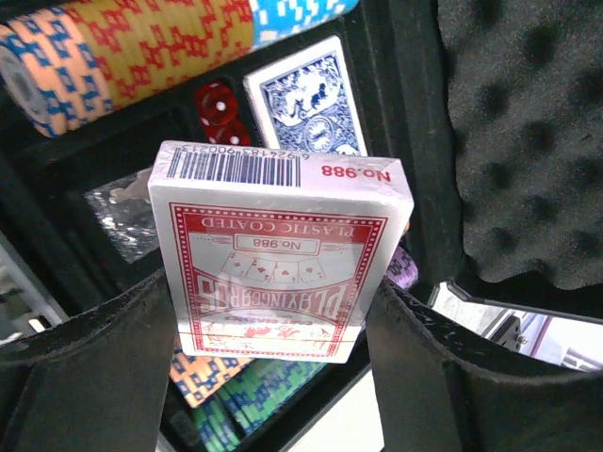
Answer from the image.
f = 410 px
Input: camera to point column 498, row 284 distance pls
A rough figure will do.
Output: 30 centimetres
Input: Depth of point column 126, row 102 from the viewer? A rough figure will do.
Output: 16 centimetres
Input: Which of point column 119, row 222 and point column 90, row 365 is at the front, depth-wise?
Output: point column 90, row 365
Input: Check whether the distance from the camera to point column 274, row 47 is below 10 centimetres. True or false?
Output: false
Input: Depth reading at point column 121, row 382? A rough figure will do.
Output: 9 centimetres
Input: Where along the depth axis is point column 115, row 379, counting from the camera? A rough figure will do.
Output: 9 centimetres
Input: Next, the distance between point column 119, row 222 and point column 115, row 379. A rough figure will do.
Output: 12 centimetres
